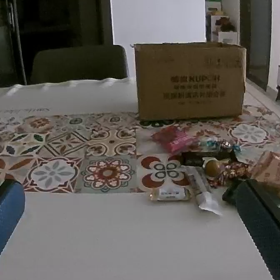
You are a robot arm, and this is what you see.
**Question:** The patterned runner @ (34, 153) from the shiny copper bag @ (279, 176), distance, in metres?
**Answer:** 0.411

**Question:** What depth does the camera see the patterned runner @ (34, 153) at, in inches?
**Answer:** 17.7

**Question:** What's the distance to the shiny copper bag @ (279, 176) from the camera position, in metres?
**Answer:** 0.299

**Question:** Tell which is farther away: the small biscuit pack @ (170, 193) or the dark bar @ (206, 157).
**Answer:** dark bar

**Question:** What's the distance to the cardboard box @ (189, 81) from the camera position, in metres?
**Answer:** 0.505

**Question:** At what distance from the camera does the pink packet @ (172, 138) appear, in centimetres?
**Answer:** 44.5

